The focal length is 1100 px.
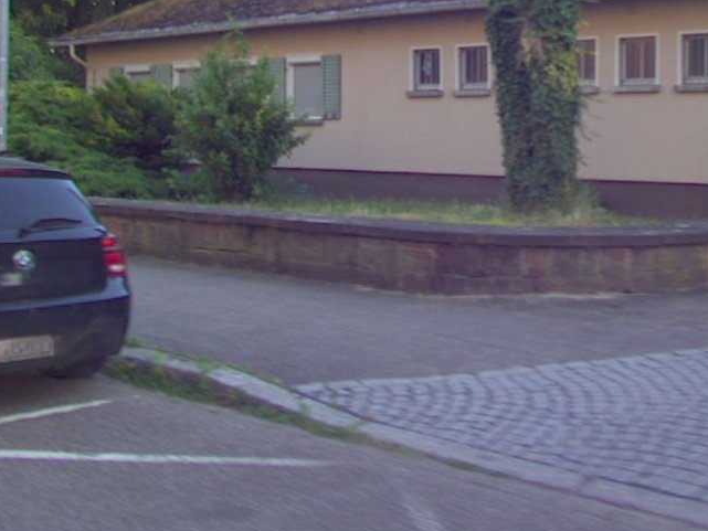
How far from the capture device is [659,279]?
880cm

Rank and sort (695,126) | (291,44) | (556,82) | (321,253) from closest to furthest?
(321,253)
(556,82)
(695,126)
(291,44)

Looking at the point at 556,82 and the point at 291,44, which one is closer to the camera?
the point at 556,82

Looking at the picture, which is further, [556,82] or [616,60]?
[616,60]

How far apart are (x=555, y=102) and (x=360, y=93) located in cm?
737

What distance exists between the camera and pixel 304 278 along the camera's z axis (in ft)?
32.7

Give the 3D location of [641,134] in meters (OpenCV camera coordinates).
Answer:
(4.29, -1.89, 16.02)

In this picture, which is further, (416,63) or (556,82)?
(416,63)

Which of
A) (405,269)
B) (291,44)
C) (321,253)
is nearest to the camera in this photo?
(405,269)

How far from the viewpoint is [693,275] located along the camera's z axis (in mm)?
8965

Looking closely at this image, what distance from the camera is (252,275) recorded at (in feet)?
34.3

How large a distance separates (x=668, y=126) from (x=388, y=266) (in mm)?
7932

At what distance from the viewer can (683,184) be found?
15648 mm

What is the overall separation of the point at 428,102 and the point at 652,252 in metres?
10.7

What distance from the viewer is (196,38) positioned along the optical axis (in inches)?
933

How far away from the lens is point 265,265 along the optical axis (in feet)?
34.4

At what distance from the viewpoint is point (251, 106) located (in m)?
16.2

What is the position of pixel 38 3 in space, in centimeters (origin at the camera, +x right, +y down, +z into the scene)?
(-928, -755, 3286)

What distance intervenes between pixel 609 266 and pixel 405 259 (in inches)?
65.2

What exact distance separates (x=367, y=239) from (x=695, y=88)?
7.87 metres

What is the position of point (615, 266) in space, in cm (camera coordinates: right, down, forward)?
(209, 1, 871)

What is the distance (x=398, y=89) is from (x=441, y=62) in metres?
1.15

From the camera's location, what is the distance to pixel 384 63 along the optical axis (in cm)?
1972
